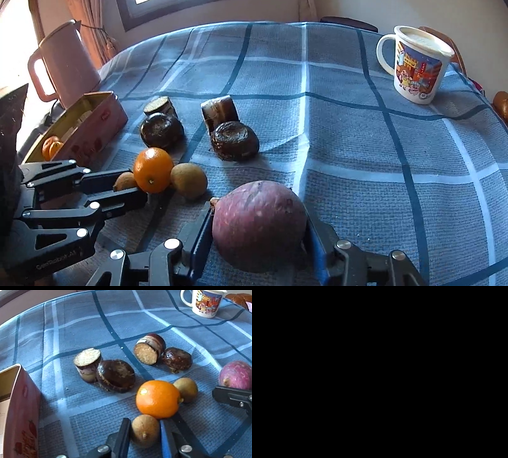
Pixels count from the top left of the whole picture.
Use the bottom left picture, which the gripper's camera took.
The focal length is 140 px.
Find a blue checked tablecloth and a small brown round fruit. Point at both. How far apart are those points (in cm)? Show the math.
Blue checked tablecloth: at (103, 326), depth ≈ 24.5 cm
Small brown round fruit: at (145, 430), depth ≈ 10.4 cm
Offset across the image ≈ 16.9 cm
Depth offset = 24.5 − 10.4 = 14.1 cm
Straight-line distance = √(offset across the image² + depth offset²) = √(16.9² + 14.1²) = 22.0 cm
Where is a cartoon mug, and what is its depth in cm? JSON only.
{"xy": [206, 298], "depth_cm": 28.5}
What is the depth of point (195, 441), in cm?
11.9
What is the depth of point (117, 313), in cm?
27.8
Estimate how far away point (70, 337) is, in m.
0.213
